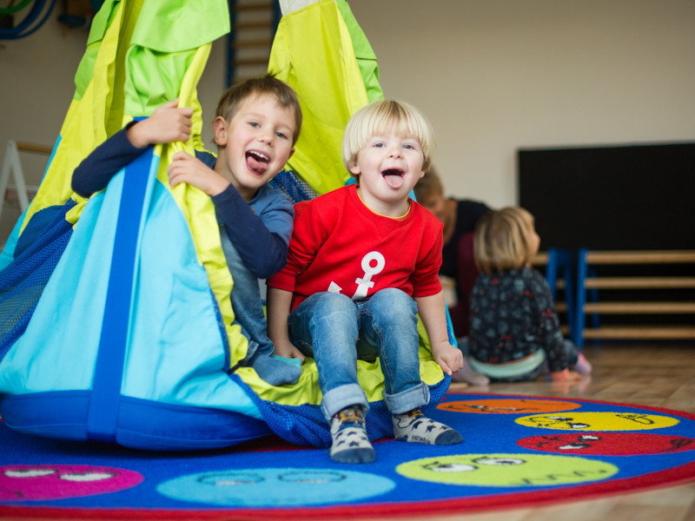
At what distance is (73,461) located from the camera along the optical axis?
42.8 inches

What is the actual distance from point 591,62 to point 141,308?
3.58 meters

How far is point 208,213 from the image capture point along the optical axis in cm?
117

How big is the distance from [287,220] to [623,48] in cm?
332

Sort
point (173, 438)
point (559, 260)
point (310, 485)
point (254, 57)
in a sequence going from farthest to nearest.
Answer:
point (254, 57) → point (559, 260) → point (173, 438) → point (310, 485)

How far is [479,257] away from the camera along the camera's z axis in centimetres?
240

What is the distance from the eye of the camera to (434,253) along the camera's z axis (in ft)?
4.75

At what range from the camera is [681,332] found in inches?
133

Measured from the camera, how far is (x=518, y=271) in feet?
7.80

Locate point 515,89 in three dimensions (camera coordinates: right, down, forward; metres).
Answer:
(0.95, -0.97, 4.18)

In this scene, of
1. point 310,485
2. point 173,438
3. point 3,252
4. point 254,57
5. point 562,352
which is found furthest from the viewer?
point 254,57

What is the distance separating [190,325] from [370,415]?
364 millimetres

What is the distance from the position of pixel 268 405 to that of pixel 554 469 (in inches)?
17.0

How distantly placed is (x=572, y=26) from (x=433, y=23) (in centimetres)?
78

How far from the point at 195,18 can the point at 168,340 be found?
0.55 m

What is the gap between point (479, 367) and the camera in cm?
242

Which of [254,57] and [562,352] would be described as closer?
[562,352]

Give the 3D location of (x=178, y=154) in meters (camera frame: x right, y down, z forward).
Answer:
(-0.27, -0.17, 1.17)

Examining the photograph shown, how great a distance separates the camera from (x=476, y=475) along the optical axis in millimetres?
965

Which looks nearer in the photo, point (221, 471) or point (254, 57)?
point (221, 471)

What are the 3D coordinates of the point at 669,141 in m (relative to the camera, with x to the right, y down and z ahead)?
(1.71, -0.63, 3.91)

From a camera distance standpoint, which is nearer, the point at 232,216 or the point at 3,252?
the point at 232,216

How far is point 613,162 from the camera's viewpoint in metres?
3.90
